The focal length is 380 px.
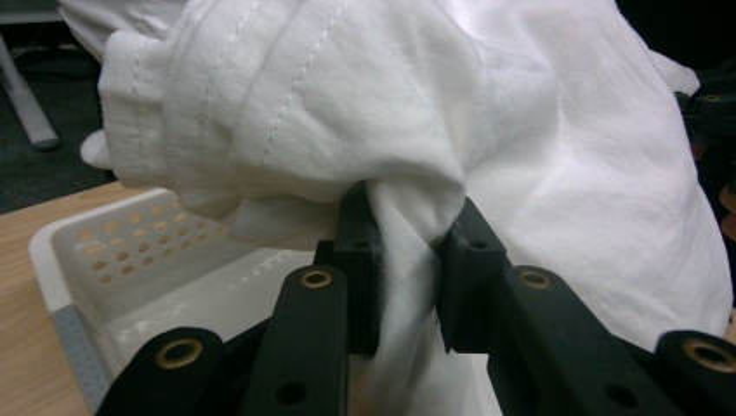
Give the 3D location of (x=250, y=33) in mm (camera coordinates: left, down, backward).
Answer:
(27, -40, -85)

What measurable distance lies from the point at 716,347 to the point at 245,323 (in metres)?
0.29

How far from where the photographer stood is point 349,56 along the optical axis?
82 mm

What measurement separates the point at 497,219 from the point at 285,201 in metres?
0.06

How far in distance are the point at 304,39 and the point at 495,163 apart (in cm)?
6.4

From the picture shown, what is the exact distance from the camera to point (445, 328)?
0.08 m

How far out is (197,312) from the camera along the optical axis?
0.972 feet

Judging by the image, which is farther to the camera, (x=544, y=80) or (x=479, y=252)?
(x=544, y=80)

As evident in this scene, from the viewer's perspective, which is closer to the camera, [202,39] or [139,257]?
[202,39]

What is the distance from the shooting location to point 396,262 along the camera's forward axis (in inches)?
3.35

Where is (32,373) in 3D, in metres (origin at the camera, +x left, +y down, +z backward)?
(0.222, 0.109, -0.248)

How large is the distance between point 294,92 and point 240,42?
0.71 inches

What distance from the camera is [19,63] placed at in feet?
5.28

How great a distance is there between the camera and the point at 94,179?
1.29m

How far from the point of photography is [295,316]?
0.06m

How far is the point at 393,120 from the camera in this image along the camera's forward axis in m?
0.08

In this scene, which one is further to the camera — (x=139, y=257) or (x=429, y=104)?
(x=139, y=257)

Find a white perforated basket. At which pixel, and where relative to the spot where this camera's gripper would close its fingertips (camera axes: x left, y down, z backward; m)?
(105, 259), offset (0.197, 0.029, -0.152)

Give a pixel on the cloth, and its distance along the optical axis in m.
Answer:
(407, 252), 0.086 m
